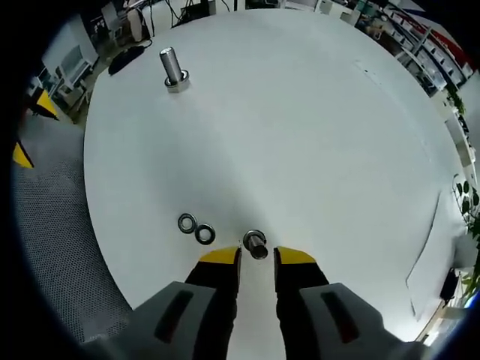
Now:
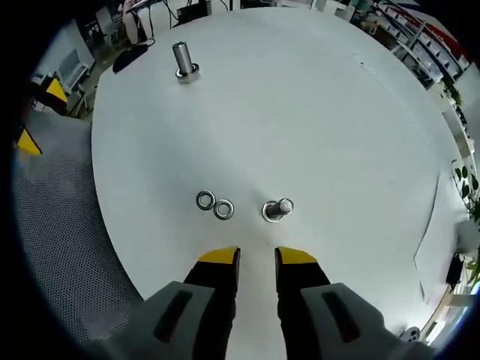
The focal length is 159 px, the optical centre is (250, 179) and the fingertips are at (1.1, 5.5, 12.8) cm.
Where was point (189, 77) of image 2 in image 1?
[178, 85]
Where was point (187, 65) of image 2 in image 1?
[175, 73]
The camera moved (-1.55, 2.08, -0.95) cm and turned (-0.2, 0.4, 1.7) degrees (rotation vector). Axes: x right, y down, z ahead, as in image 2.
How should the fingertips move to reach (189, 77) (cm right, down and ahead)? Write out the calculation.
In image 1: (178, 85)
Lens distortion: too large to triangulate
Depth ≈ 18.4 cm
Right of the camera ≈ -8.9 cm
Down from the camera ≈ -14.8 cm
Offset = (right, down, depth) - fingertips = (-8.9, -14.8, 18.4) - (1.1, 5.5, 12.8) = (-10.0, -20.3, 5.6) cm
Between the fingers? no
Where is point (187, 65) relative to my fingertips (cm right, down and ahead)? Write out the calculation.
In image 1: (175, 73)
Lens distortion: too large to triangulate
Depth ≈ 16.7 cm
Right of the camera ≈ -8.9 cm
Down from the camera ≈ -15.9 cm
Offset = (right, down, depth) - fingertips = (-8.9, -15.9, 16.7) - (1.1, 5.5, 12.8) = (-10.0, -21.4, 3.9) cm
Between the fingers? no
